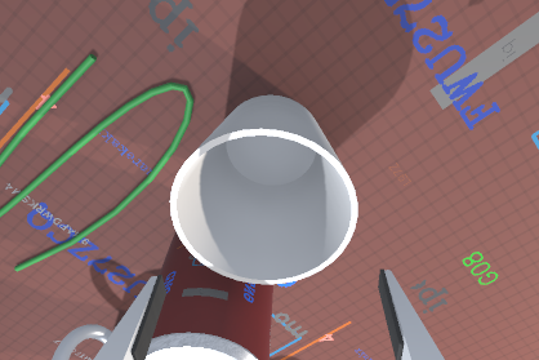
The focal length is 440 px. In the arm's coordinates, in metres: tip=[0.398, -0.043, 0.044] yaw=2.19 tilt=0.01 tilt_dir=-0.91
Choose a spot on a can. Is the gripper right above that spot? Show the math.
Can: at (206, 345)
Spot straight below the gripper: (280, 152)
Offset right in the image ~ -0.033 m
Offset up in the image ~ -0.049 m
Image right, in the arm's axes = (cos(yaw), sin(yaw)) = (cos(2.19), sin(2.19)) = (-0.580, 0.814)
Image up, in the arm's axes = (-sin(yaw), cos(yaw)) = (-0.814, -0.580)
Move = offset right * image right + offset up * image up = -0.033 * (-0.580, 0.814) + (-0.049) * (-0.814, -0.580) = (0.059, 0.002) m
Target = tip + move = (0.398, -0.043) + (0.059, 0.002) = (0.457, -0.041) m
Distance to move = sqrt(0.059**2 + 0.002**2) = 0.059 m
Lined up (within 0.02 m)? 0.059 >= 0.02, so no
